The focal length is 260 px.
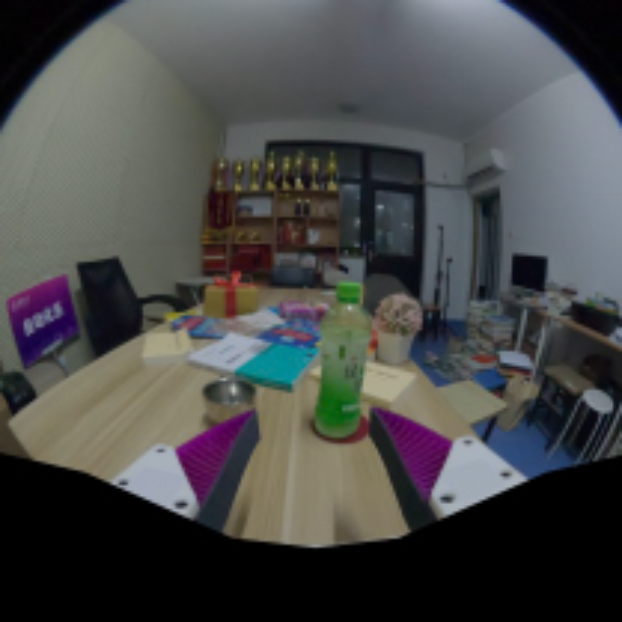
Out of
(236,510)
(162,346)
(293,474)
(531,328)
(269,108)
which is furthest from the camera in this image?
(269,108)

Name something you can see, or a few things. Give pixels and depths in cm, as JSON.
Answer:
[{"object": "green bottle", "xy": [343, 367], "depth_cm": 29.7}, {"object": "bench", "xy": [117, 406], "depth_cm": 34.8}]

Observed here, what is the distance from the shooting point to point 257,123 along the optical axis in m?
2.96

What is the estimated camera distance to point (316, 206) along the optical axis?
321.5cm

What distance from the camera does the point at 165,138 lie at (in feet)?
5.86

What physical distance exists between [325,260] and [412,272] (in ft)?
3.91

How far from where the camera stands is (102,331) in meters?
1.11

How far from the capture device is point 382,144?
9.790 feet

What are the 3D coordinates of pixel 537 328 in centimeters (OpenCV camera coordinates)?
(198.7, 15.8, 161.1)

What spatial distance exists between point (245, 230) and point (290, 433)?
3288 mm

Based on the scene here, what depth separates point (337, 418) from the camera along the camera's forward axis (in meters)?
0.32

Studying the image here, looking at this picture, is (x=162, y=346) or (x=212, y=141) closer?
(x=162, y=346)

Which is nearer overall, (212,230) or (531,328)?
(531,328)

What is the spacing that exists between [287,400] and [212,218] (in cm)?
324.1

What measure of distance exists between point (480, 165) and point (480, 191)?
41.0 cm

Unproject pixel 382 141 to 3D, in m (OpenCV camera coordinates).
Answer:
(0.986, -2.382, 2.975)

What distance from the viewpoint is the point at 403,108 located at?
2.40 meters

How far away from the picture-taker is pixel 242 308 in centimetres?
98.9
